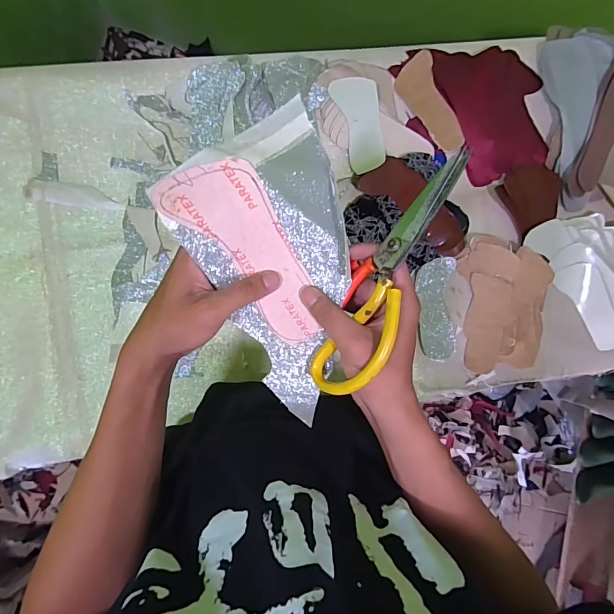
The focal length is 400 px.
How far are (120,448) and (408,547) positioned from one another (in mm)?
229

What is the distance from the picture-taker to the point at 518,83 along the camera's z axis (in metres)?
0.689

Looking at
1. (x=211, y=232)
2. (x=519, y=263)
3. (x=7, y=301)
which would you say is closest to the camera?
(x=211, y=232)

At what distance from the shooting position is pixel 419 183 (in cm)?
64.6

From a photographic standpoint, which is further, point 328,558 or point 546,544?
point 546,544

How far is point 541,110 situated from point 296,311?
0.670 meters

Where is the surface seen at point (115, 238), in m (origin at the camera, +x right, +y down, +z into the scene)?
(-0.298, -0.107, 0.624)

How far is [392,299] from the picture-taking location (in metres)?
0.302

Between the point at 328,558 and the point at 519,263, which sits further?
the point at 519,263

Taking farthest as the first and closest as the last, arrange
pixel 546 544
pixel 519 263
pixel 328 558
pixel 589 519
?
pixel 546 544 → pixel 589 519 → pixel 519 263 → pixel 328 558

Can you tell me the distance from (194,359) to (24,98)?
47.8 centimetres

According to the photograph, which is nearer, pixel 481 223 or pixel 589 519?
pixel 481 223

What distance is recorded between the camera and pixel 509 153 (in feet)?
2.261

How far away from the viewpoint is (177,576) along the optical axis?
26.7 cm

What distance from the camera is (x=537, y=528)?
1500mm

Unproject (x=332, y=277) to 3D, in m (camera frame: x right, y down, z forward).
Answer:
(0.021, -0.024, 0.332)

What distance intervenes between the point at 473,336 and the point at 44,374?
69.8cm

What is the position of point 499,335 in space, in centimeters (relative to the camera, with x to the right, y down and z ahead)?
(32.6, 4.9, 67.7)

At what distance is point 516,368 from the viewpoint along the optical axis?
2.231 feet

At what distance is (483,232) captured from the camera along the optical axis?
71.3cm

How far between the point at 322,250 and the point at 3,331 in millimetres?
544

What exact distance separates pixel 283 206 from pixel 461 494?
28.0cm

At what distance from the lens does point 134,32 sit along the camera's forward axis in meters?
1.358
